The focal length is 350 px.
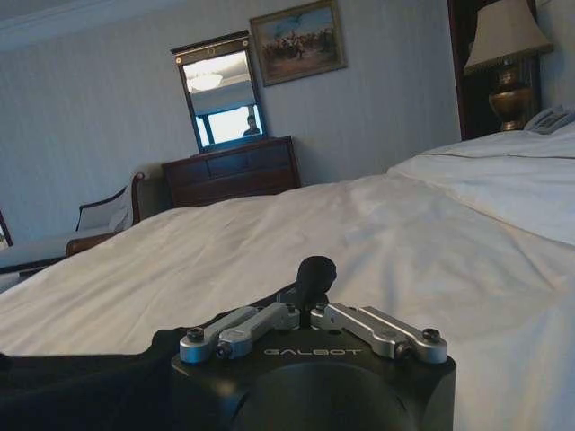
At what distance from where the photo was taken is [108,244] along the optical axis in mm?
1126

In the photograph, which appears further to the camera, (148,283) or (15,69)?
(15,69)

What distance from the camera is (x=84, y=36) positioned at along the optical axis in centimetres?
334.5

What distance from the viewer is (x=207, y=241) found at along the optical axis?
2.795 feet

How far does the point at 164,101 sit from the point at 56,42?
118.5 cm

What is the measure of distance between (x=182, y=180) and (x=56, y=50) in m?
1.881

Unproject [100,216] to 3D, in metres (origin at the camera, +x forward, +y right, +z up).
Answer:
(3.605, -1.888, 0.021)

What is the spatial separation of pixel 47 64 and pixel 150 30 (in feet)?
3.633

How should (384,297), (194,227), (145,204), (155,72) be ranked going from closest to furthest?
1. (384,297)
2. (194,227)
3. (145,204)
4. (155,72)

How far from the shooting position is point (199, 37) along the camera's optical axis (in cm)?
327.6

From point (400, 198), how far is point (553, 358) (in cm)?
59.9

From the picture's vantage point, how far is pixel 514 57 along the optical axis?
6.168 ft

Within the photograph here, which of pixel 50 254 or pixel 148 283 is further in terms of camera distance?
pixel 50 254

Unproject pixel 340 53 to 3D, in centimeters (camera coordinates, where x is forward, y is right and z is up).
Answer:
(322.2, 52.6, 152.4)

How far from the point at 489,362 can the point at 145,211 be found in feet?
10.009

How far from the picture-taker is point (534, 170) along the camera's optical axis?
608mm

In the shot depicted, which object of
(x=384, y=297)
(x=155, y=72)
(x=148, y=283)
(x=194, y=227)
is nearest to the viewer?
(x=384, y=297)

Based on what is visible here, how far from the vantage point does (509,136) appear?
1.109 meters

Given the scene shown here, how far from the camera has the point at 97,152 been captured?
140.94 inches

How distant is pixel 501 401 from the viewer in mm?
249

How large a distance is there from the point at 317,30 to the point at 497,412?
3489 mm

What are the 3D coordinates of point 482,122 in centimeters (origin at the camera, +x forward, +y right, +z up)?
(307.8, 174.5, 85.0)

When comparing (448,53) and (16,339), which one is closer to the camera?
(16,339)
